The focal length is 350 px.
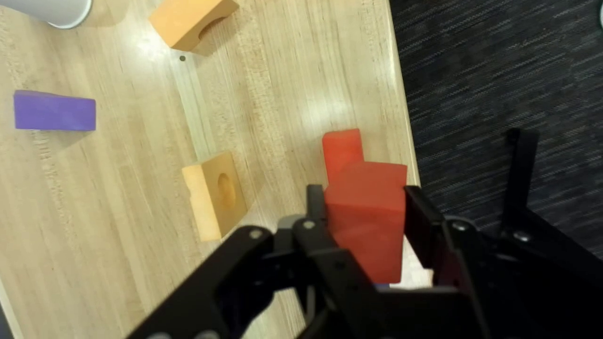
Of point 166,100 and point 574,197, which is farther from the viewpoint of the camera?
point 574,197

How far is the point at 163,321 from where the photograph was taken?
0.08m

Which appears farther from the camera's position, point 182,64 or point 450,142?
point 450,142

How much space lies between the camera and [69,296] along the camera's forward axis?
47.5cm

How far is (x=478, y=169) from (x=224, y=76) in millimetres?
1196

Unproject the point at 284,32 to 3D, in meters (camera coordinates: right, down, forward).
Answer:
(-0.017, -0.140, 0.353)

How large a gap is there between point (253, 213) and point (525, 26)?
1243 millimetres

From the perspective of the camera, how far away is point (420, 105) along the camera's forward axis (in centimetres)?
129.4

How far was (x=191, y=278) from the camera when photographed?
95mm

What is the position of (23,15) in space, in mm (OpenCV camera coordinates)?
(-326, -181, 405)

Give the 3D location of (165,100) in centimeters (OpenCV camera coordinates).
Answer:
(-15.4, -7.9, 39.1)

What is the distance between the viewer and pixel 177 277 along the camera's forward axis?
0.44 metres

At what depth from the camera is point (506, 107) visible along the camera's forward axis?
48.53 inches

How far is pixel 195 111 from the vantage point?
1.269 ft

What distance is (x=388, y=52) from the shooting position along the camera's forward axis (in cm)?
33.8

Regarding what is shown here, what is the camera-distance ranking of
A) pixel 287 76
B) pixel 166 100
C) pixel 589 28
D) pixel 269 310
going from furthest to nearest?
pixel 589 28 → pixel 269 310 → pixel 166 100 → pixel 287 76

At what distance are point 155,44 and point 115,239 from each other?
24.9cm

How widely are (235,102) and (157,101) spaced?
93 mm

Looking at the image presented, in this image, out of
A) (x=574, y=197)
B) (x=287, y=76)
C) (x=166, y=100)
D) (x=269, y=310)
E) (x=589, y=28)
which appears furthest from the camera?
(x=574, y=197)

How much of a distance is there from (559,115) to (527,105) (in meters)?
0.11

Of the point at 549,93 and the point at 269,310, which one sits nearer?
the point at 269,310

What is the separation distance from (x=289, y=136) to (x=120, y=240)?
262 millimetres

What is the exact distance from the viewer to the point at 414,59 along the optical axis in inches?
49.55
